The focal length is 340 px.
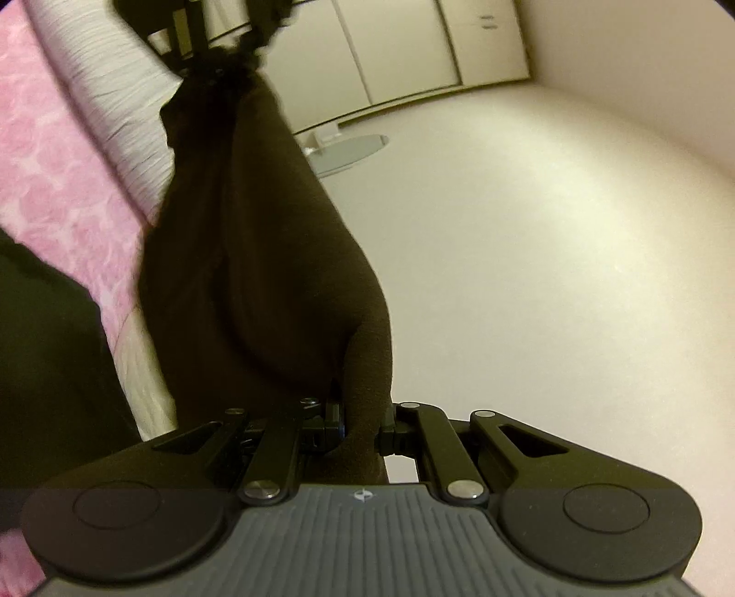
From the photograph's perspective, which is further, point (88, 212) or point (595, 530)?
point (88, 212)

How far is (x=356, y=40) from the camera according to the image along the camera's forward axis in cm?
143.9

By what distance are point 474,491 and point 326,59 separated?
2048 millimetres

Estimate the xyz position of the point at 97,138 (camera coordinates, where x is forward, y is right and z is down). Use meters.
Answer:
(0.612, -0.702, -0.459)

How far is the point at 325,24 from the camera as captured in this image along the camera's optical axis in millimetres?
1345

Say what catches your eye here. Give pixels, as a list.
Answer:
- garment (257,256)
- plain cream wall (631,57)
- pink flowered bedspread (55,152)
- white ribbed cover (106,77)

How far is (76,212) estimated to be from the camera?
53.7cm

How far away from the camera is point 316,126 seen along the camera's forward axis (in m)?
1.84

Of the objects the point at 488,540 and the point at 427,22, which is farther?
the point at 427,22

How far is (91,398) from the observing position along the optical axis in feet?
0.93

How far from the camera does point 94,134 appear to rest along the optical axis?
0.60 meters

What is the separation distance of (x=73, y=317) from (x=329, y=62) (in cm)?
185.8

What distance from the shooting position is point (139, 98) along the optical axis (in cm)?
64.4

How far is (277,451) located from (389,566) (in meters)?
0.04

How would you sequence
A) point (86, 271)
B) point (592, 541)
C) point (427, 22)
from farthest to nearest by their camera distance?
point (427, 22), point (86, 271), point (592, 541)

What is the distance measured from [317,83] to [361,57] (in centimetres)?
29.1

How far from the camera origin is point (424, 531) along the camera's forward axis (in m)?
0.05

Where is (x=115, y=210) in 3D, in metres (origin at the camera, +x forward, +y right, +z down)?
(0.674, -0.626, -0.258)
